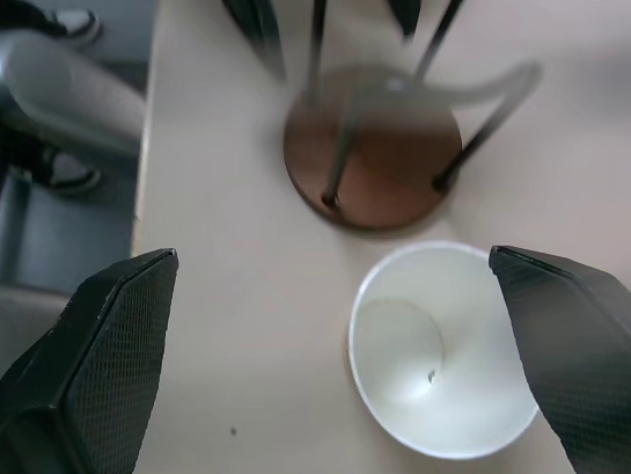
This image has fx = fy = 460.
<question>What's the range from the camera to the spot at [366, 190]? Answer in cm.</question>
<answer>roughly 26.7 centimeters</answer>
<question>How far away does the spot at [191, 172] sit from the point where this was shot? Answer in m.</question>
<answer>roughly 0.264 meters</answer>
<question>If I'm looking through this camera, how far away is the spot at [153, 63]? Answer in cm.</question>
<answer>roughly 28.1 centimeters</answer>
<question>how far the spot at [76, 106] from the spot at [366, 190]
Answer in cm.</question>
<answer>roughly 29.2 centimeters</answer>
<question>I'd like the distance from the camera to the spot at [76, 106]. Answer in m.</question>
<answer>roughly 0.397 meters</answer>
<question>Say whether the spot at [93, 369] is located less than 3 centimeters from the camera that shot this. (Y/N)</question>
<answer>N</answer>
